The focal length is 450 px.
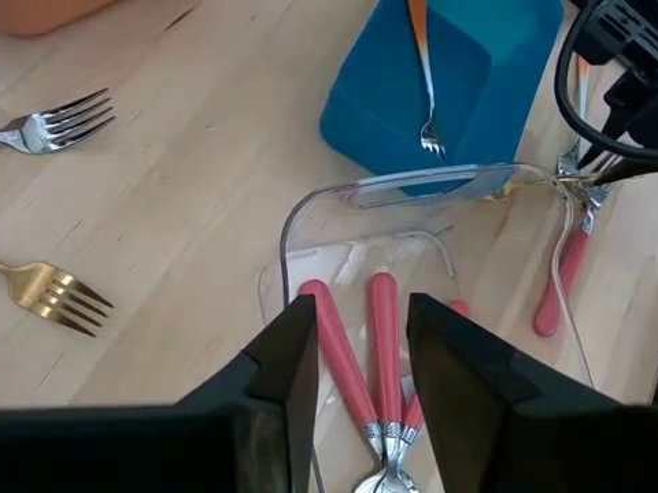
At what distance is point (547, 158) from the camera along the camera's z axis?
396mm

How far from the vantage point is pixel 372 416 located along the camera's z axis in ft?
0.924

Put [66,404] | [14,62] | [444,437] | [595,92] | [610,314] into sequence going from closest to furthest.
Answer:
1. [444,437]
2. [66,404]
3. [14,62]
4. [610,314]
5. [595,92]

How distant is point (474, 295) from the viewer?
342 millimetres

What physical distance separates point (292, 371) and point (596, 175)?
40.1 cm

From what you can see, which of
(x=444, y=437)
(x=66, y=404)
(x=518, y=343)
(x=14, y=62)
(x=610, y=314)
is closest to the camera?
(x=444, y=437)

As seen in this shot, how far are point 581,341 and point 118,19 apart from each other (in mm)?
423

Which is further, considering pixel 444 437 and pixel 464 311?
pixel 464 311

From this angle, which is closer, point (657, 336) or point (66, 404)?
point (66, 404)

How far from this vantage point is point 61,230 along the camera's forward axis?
0.837ft

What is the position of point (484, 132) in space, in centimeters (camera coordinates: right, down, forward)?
(12.1, -8.9, 35.1)

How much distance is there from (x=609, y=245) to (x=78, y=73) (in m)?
0.439

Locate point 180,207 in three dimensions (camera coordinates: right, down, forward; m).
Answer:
(-0.095, -0.025, 0.281)

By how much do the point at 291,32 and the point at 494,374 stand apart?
32.8 centimetres

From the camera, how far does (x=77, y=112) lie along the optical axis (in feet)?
0.876

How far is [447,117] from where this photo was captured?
1.199ft

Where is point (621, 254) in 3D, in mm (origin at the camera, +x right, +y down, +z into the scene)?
(259, 7, 402)

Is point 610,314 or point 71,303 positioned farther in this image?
point 610,314

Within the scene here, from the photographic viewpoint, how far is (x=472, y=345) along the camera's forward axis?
0.252ft

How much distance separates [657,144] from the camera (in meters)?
0.282

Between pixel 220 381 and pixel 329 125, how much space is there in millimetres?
263

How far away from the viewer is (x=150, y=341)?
26.0 cm

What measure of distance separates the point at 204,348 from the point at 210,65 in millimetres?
193
